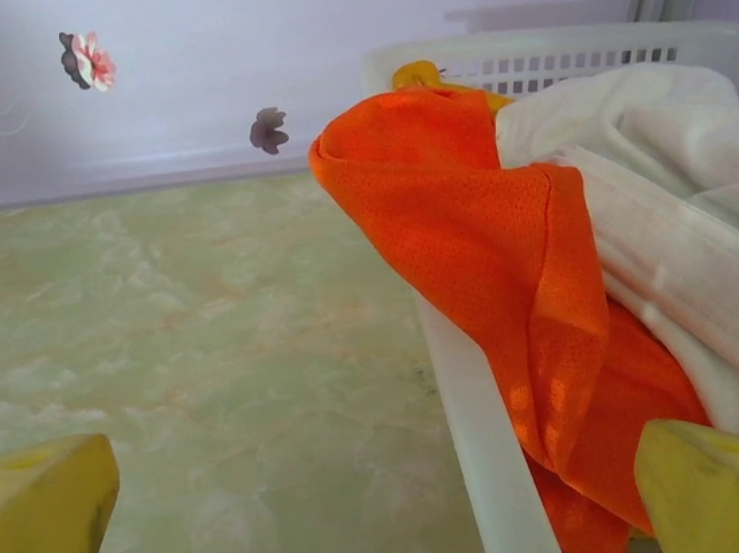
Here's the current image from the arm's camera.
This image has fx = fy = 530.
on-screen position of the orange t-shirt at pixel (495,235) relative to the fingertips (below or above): above
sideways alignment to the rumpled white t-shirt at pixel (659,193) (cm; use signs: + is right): +10.4
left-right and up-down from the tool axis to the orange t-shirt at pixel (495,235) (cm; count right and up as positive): [+3.0, +2.2]
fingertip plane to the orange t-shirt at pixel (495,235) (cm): 4.8
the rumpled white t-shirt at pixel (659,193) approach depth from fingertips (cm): 10.9
